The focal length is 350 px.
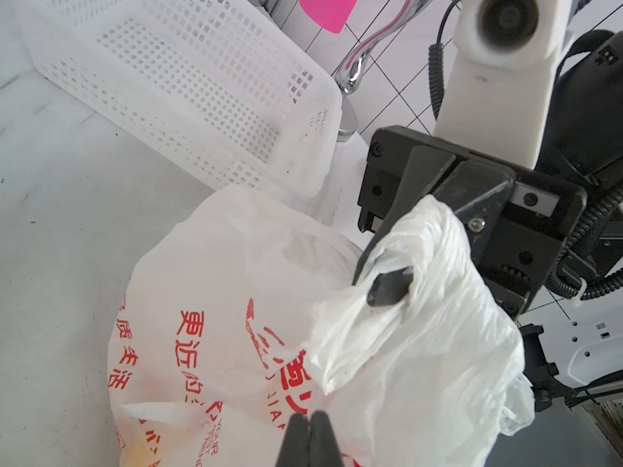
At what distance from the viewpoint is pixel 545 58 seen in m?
0.138

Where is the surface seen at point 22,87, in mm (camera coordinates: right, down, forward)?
(-271, -129, 320)

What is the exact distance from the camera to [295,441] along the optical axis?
3.24 inches

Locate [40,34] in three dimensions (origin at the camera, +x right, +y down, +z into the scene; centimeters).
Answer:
(-22.7, -15.6, 28.6)

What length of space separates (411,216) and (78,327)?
0.274 metres

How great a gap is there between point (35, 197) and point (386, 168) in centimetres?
28.9

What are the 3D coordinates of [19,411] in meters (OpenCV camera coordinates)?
(-0.190, 0.108, 0.226)

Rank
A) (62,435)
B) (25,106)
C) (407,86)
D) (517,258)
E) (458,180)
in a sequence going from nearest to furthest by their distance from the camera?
(458,180), (517,258), (62,435), (25,106), (407,86)

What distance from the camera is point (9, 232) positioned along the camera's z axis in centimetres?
26.5

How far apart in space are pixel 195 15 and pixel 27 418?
46.5cm

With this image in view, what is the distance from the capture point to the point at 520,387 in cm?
12.2

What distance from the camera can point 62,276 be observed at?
276 mm

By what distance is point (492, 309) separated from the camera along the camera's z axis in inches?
4.32

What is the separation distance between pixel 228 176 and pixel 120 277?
0.137 metres

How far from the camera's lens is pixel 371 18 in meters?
0.666

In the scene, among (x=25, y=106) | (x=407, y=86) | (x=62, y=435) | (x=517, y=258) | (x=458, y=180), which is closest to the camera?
(x=458, y=180)

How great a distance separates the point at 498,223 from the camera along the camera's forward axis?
0.162m

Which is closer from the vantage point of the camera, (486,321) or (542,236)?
(486,321)

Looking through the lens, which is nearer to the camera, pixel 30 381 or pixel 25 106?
pixel 30 381

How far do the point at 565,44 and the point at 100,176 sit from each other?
14.10 inches

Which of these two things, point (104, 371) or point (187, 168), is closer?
point (104, 371)

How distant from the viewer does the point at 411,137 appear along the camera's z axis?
170 mm
